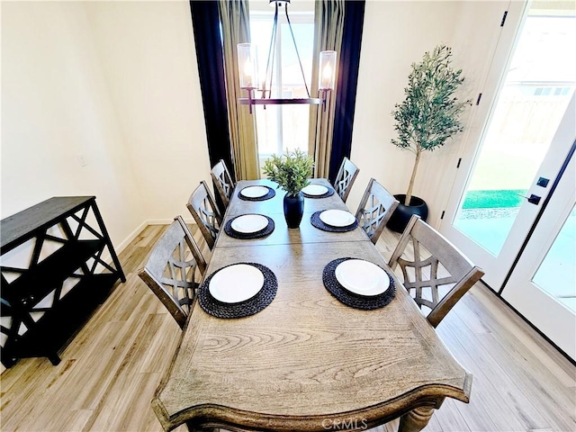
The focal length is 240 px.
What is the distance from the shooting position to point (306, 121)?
293 centimetres

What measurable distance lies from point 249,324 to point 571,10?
278cm

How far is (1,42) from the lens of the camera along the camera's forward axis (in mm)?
1569

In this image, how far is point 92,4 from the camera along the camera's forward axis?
2.29 m

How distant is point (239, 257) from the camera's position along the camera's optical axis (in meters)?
1.27

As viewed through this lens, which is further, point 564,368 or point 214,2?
point 214,2

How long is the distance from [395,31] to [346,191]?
1.89m

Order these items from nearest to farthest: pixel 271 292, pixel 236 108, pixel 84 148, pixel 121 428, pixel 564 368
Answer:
pixel 271 292
pixel 121 428
pixel 564 368
pixel 84 148
pixel 236 108

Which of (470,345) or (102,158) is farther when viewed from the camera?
(102,158)

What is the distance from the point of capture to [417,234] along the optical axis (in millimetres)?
1237

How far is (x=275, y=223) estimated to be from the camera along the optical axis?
1611 millimetres

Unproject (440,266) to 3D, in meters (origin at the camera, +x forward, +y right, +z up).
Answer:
(2.46, 1.58, -0.53)

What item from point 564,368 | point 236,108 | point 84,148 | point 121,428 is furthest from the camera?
point 236,108

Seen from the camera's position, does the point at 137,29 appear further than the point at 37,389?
Yes

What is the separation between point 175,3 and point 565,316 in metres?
4.09

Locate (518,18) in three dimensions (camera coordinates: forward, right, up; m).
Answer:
(1.85, 1.79, 1.54)

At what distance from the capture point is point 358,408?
661 millimetres

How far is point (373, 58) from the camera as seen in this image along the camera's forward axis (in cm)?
263

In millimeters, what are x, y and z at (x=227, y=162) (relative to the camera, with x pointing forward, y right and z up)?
(2938, -749, 660)

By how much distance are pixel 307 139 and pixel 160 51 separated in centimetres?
181

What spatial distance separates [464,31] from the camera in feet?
7.95

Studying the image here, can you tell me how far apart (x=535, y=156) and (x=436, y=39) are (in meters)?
1.69

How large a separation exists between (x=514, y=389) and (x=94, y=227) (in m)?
3.49
